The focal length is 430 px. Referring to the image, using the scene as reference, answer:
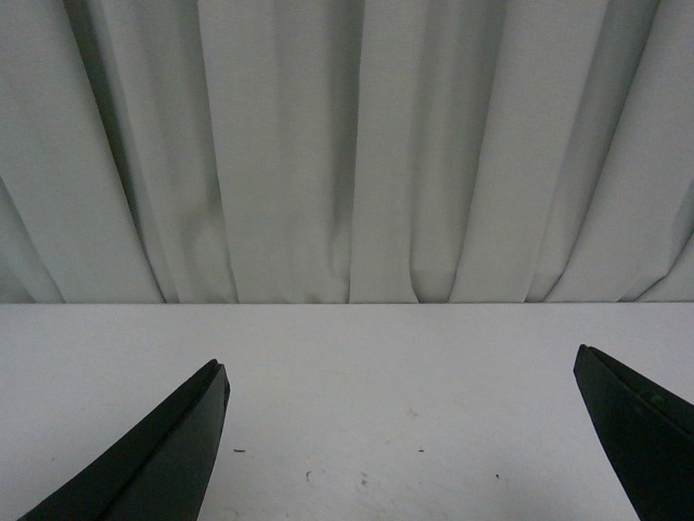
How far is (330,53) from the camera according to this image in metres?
0.367

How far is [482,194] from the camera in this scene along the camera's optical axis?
1.414ft

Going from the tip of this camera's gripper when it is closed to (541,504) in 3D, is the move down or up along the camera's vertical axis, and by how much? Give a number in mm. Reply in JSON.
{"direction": "down", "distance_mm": 157}

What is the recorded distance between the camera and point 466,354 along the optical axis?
466 millimetres

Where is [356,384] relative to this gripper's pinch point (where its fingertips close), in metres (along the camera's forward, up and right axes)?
(0.326, -0.095, 0.001)

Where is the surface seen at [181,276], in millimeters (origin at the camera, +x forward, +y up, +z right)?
(504, -12, -194)

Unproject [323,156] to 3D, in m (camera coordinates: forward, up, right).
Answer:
(0.418, 0.105, -0.023)

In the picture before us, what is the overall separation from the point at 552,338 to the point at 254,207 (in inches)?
14.18

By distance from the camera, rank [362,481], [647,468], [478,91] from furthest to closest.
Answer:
[478,91], [362,481], [647,468]

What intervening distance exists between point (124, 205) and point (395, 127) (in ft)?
0.951

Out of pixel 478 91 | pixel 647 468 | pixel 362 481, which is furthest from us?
pixel 478 91

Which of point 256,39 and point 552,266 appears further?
point 552,266

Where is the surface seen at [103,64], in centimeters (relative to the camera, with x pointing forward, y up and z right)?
(38.2, 17.9, -21.8)

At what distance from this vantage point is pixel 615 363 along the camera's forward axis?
87 mm

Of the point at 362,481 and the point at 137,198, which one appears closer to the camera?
the point at 362,481

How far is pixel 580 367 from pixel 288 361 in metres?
0.383

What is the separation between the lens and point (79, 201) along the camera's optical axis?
439 mm

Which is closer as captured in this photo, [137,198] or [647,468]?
[647,468]

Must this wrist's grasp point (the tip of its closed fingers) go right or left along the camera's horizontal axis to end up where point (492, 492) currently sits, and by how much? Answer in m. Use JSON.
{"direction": "right", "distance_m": 0.104}

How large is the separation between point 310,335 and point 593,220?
330 mm

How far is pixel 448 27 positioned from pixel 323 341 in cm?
32.8

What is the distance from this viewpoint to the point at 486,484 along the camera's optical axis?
335mm

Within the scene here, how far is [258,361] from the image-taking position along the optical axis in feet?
1.485

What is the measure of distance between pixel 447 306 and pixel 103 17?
453mm

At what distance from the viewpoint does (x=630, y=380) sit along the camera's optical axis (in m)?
0.081

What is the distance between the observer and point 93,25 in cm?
36.5

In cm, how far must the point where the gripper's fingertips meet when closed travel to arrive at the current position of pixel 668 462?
5.5
